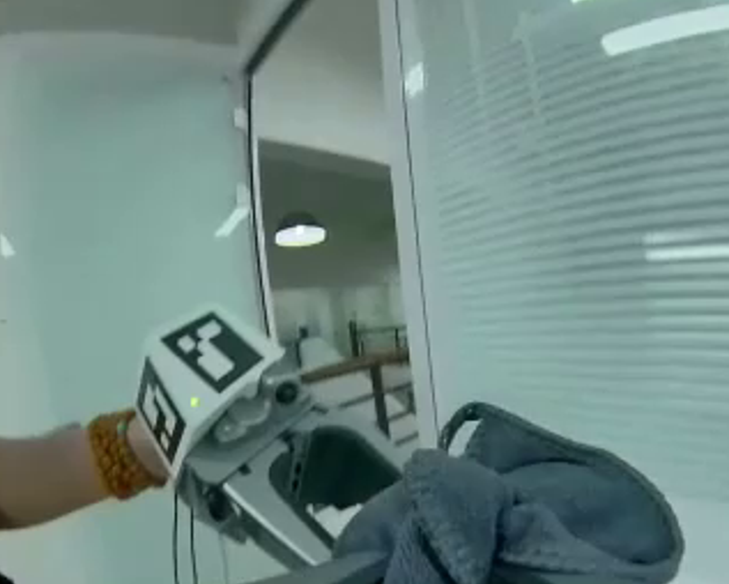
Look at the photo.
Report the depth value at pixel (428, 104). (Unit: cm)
About 67.3 centimetres.

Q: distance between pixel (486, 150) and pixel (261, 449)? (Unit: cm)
About 56.6 centimetres.

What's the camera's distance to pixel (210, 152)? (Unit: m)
About 1.393 metres.

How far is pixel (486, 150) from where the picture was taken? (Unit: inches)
About 22.5 inches.

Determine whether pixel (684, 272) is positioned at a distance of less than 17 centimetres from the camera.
No.

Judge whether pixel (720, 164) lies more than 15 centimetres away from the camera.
Yes.

